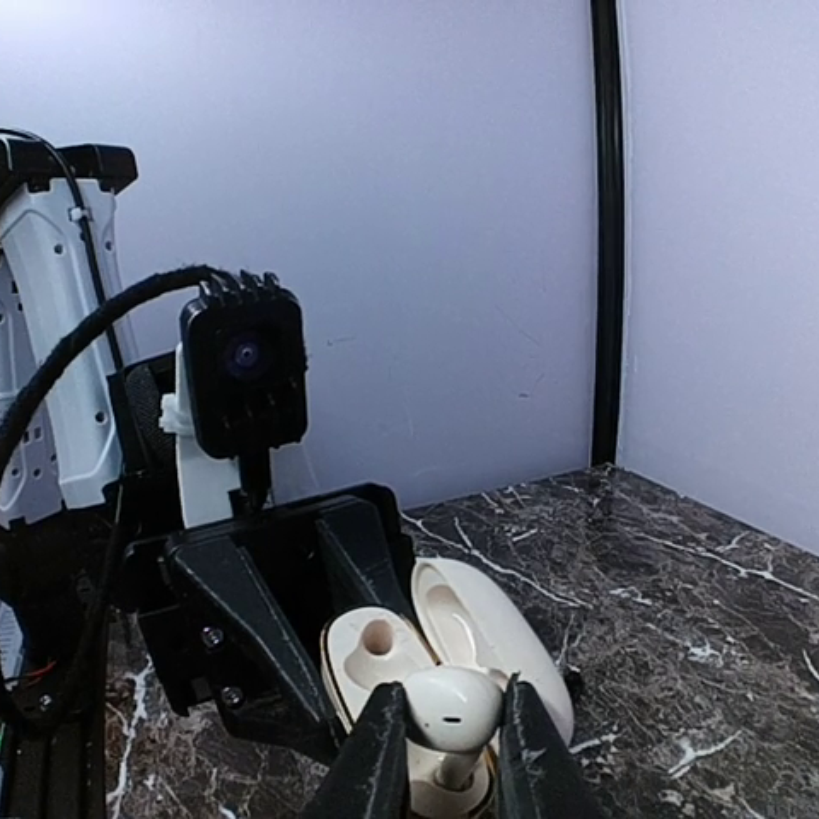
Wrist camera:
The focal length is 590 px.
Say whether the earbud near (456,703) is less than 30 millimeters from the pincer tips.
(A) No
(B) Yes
B
